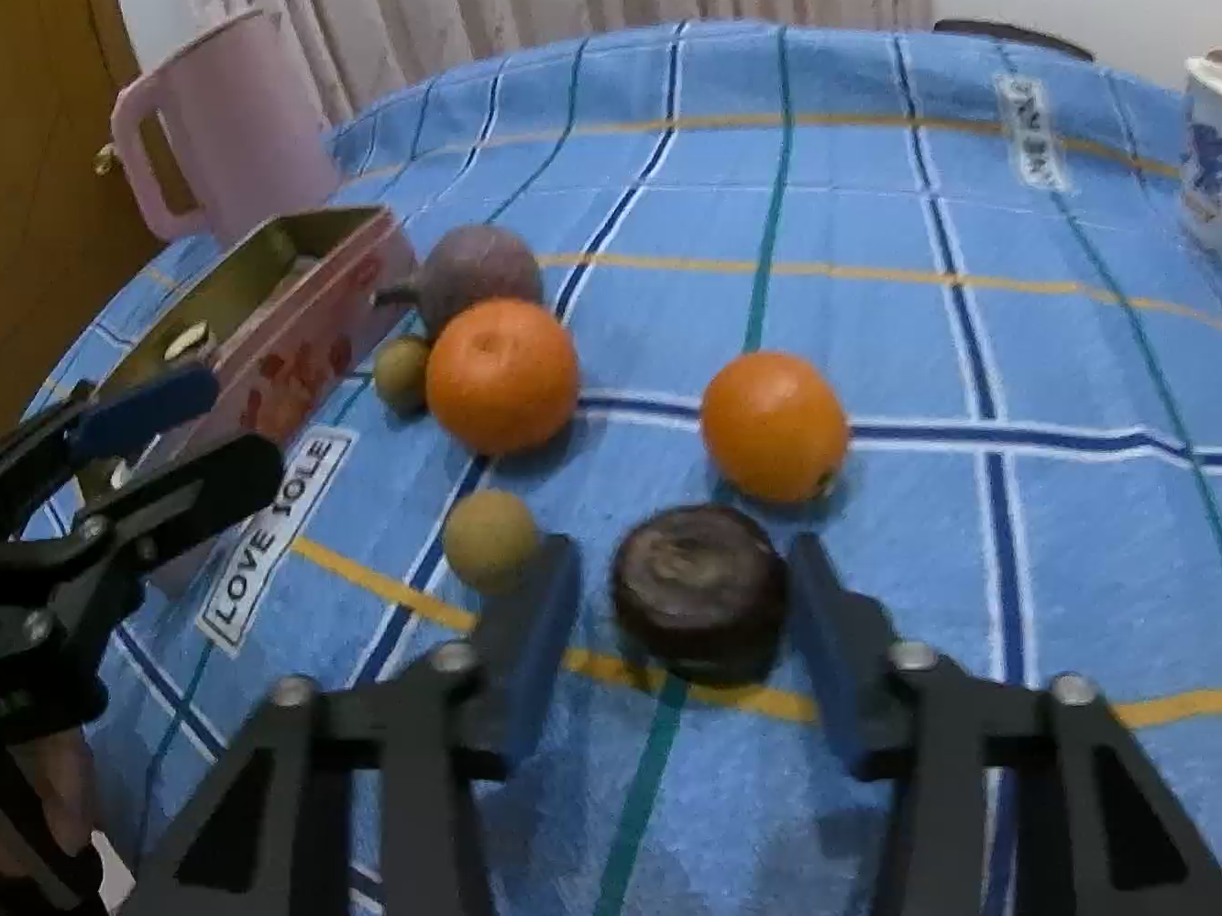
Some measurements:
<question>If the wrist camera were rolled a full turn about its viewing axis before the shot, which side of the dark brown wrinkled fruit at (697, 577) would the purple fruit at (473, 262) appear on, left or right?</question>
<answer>left</answer>
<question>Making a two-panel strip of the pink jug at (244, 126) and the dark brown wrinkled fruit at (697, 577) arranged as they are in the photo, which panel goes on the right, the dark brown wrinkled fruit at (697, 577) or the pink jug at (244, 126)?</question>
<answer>the dark brown wrinkled fruit</answer>
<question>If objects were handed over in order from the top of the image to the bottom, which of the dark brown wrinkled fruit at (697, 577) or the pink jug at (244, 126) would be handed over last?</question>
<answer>the dark brown wrinkled fruit</answer>
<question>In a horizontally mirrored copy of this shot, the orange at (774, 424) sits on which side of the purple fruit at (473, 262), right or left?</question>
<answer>left</answer>
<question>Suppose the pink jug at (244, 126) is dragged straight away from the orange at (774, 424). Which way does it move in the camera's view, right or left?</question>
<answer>left</answer>
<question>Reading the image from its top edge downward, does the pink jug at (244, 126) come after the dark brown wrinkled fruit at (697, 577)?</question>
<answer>no</answer>
